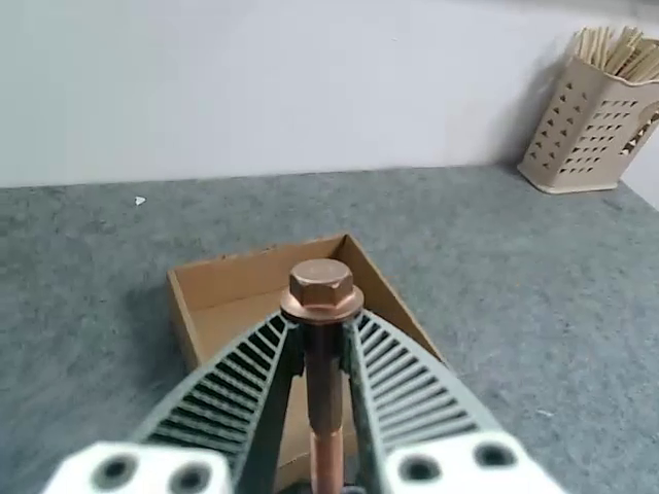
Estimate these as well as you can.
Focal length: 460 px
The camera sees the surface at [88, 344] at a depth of 32.6 cm.
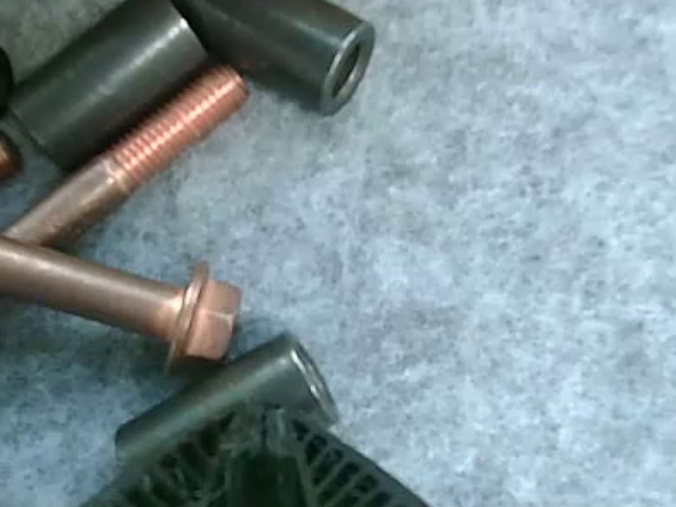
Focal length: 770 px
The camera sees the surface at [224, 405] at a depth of 12.5 cm.
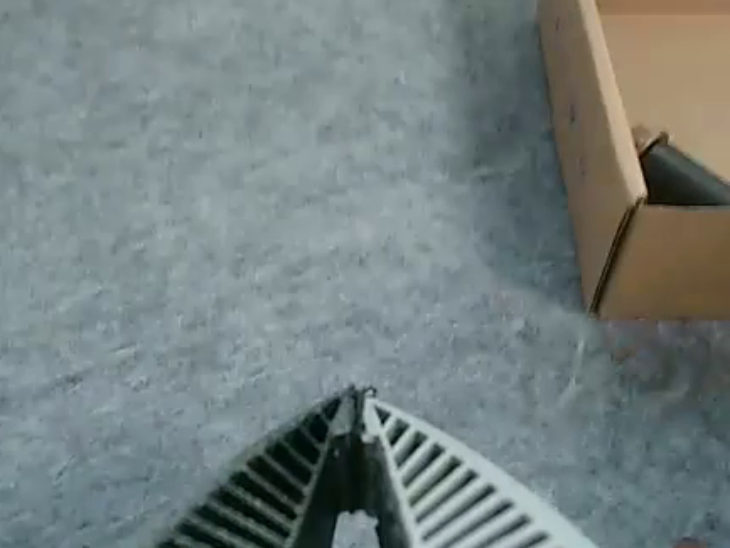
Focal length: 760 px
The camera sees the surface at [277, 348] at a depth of 21.7 cm.
